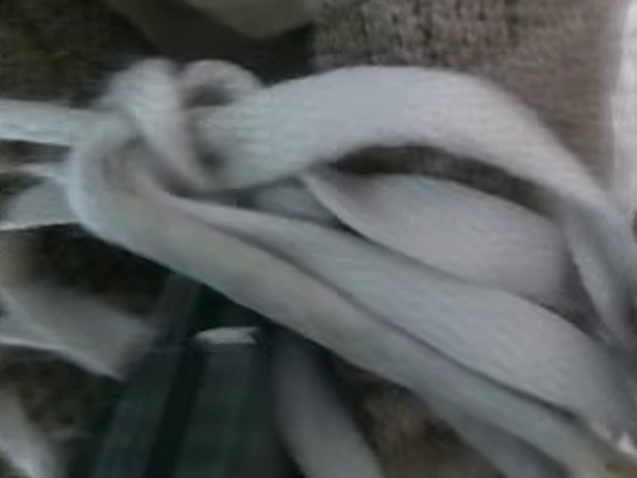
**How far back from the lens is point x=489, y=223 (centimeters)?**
8.0 cm

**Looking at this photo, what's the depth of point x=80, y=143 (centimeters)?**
8.0 cm

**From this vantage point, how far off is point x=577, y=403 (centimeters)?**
7.9 cm

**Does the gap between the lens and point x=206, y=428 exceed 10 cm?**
no

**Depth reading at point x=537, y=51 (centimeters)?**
8.2 cm

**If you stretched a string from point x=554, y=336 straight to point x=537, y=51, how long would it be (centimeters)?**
2.9 cm

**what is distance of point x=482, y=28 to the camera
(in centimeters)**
7.6 cm

